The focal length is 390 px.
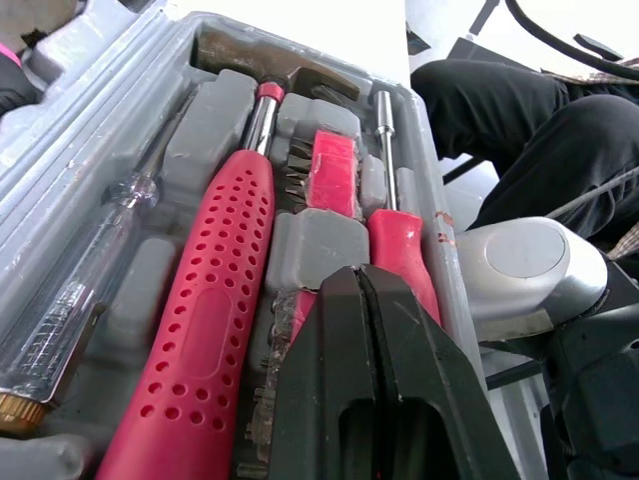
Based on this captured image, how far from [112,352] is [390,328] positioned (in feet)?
0.209

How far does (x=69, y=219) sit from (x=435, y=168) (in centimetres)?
14.0

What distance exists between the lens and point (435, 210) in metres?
0.148

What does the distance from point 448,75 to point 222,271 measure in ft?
2.780

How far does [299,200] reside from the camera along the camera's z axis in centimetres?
12.8

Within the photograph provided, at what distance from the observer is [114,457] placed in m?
0.069

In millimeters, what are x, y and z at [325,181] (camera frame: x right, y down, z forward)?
(1, -21, 134)

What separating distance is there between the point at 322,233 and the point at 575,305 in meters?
0.192

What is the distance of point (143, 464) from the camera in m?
0.068

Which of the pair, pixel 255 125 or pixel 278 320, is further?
pixel 255 125

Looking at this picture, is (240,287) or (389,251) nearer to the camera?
(240,287)

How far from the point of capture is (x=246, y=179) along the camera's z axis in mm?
119

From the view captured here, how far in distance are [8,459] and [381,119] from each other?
166 mm

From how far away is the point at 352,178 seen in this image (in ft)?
0.461

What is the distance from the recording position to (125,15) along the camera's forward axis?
15.2 centimetres

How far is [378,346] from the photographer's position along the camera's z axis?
64 millimetres

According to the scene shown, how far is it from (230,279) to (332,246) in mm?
32

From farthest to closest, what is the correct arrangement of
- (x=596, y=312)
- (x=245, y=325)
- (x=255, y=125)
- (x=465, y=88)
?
(x=465, y=88), (x=596, y=312), (x=255, y=125), (x=245, y=325)

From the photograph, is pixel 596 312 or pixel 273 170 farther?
pixel 596 312

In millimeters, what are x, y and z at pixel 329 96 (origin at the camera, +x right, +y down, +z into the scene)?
(4, -68, 181)

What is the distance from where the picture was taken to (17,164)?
0.309ft

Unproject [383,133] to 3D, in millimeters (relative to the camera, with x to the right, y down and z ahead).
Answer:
(27, -48, 172)

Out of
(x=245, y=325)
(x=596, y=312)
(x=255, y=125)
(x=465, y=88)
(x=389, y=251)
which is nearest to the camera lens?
(x=245, y=325)
